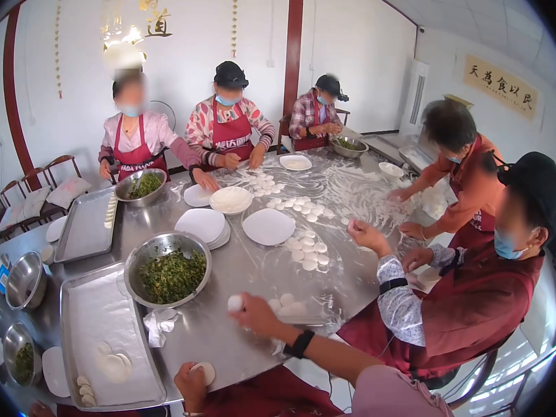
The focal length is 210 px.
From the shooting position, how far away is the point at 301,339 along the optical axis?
1.198ft

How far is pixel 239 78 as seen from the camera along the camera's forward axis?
37.88 inches

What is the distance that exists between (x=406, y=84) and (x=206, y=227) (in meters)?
7.692

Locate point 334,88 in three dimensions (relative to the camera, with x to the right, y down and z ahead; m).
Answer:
(0.421, -0.860, 1.330)

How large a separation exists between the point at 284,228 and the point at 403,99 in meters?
7.015

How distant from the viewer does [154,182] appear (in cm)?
97.8

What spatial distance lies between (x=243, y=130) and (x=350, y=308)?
1.162 metres

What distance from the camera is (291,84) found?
2.568m

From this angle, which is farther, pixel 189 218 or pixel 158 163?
pixel 158 163

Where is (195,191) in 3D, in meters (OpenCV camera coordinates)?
(-0.387, -0.079, 0.948)

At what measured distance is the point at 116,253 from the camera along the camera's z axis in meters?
0.704

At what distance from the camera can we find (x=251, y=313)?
0.423 metres

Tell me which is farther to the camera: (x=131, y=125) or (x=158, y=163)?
(x=158, y=163)

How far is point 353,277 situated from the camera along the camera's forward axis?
0.685 meters

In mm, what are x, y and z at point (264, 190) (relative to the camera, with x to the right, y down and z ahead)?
(-62, -85, 1022)

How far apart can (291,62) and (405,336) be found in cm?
305.7

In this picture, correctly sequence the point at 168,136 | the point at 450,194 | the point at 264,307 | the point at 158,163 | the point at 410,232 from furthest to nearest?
the point at 450,194
the point at 158,163
the point at 168,136
the point at 410,232
the point at 264,307

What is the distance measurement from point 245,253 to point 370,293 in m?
0.460

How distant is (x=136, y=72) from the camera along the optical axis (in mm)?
648

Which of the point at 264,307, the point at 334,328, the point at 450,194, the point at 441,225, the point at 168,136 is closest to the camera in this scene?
the point at 264,307

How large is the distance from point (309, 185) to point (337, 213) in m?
0.250

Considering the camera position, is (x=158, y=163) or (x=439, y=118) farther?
(x=158, y=163)

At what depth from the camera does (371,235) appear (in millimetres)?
512
